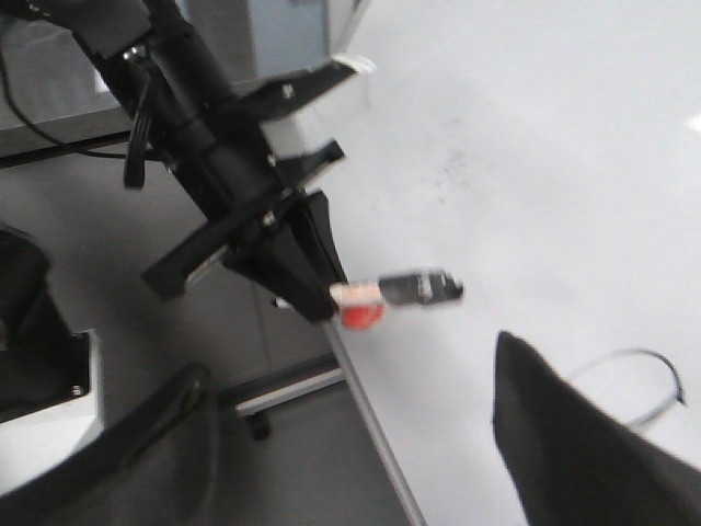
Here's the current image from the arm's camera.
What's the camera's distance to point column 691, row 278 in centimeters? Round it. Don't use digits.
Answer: Thirty-four centimetres
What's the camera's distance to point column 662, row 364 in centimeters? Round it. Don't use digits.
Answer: Thirty-four centimetres
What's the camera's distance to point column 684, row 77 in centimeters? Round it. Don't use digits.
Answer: Thirty-six centimetres
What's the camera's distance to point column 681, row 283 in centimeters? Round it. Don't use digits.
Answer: Thirty-four centimetres
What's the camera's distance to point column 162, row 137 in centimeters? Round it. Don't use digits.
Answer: Twenty-nine centimetres
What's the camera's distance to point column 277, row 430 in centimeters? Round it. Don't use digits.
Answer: One hundred thirty-five centimetres
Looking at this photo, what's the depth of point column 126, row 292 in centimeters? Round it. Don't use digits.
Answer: One hundred two centimetres
